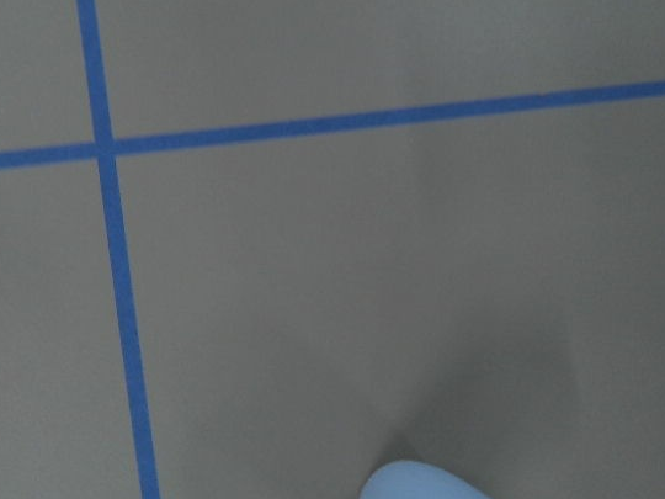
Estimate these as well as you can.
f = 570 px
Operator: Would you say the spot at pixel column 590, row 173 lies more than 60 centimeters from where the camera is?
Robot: no
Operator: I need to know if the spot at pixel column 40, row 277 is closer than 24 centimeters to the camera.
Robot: no
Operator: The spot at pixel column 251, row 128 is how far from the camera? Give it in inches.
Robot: approx. 13.3 inches
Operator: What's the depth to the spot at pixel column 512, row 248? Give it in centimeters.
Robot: approx. 35.8 centimeters
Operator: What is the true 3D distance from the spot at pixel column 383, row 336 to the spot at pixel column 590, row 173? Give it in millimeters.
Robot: approx. 167 millimeters
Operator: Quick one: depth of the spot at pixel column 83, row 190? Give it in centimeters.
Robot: approx. 32.4 centimeters
